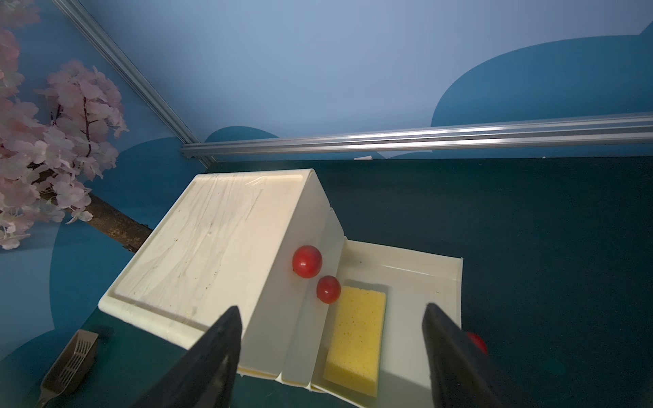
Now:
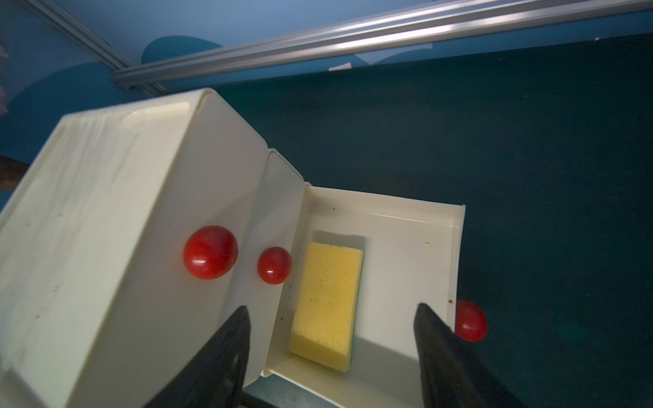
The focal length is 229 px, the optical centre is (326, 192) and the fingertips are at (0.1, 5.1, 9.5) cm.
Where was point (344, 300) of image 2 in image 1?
[373, 334]
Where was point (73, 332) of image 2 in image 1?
[237, 294]
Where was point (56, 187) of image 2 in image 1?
[200, 217]
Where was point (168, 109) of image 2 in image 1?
[284, 177]
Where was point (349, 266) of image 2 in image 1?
[376, 306]
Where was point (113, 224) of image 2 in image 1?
[255, 237]
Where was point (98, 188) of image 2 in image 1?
[237, 218]
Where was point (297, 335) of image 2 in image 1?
[332, 364]
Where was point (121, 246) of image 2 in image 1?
[265, 248]
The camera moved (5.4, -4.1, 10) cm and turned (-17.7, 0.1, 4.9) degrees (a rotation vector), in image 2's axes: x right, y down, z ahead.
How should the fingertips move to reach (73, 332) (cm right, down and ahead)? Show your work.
In image 1: (237, 294)
Lens distortion: small
Without the rotation = (237, 294) rotated by (17.7, -0.1, -4.9) degrees = (250, 224)
Shift in x = 250 − 73 = 177 px
Pixels from centre = 250 − 326 = -76 px
Depth = (focal length × move right − pixels from centre × move ahead) / shift = (229 × 5.4 − (-76) × 10) / 177 = (1236.6 − (-760)) / 177 = 1996.6 / 177 = 11.3 cm
Right of the camera ≈ -12.5 cm
Down from the camera ≈ 6.5 cm
Offset = (right, down, depth) − fingertips = (-12.5, 6.5, 11.3) − (0.1, 5.1, 9.5) = (-12.6, 1.4, 1.8) cm
If I closed now, would that point be between the fingertips? no
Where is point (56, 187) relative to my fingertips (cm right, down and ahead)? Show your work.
In image 1: (200, 217)
Lens distortion: small
Without the rotation = (200, 217) rotated by (17.7, -0.1, -4.9) degrees = (198, 157)
Shift in x = 198 − 56 = 142 px
Pixels from centre = 198 − 326 = -128 px
Depth = (focal length × move right − pixels from centre × move ahead) / shift = (229 × 5.4 − (-128) × 10) / 142 = (1236.6 − (-1280)) / 142 = 2516.6 / 142 = 17.7 cm
Right of the camera ≈ -21.0 cm
Down from the camera ≈ -0.3 cm
Offset = (right, down, depth) − fingertips = (-21.0, -0.3, 17.7) − (0.1, 5.1, 9.5) = (-21.1, -5.4, 8.2) cm
If I closed now, would that point be between the fingertips? no
